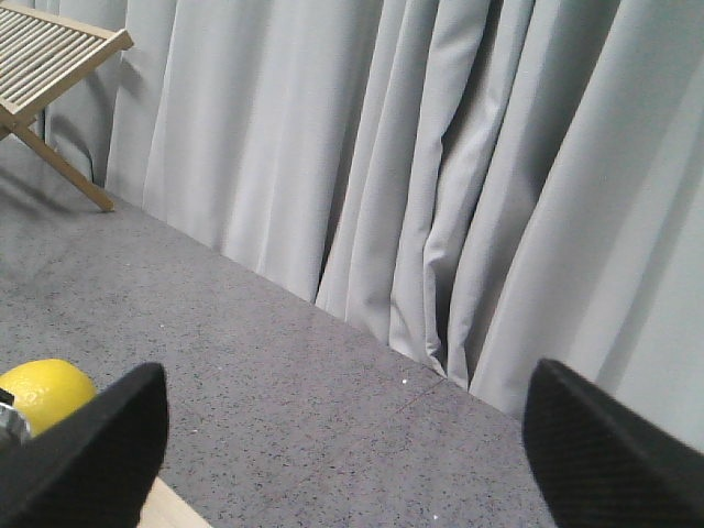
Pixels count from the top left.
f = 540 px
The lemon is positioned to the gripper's left.
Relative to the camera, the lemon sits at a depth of 332 millimetres.
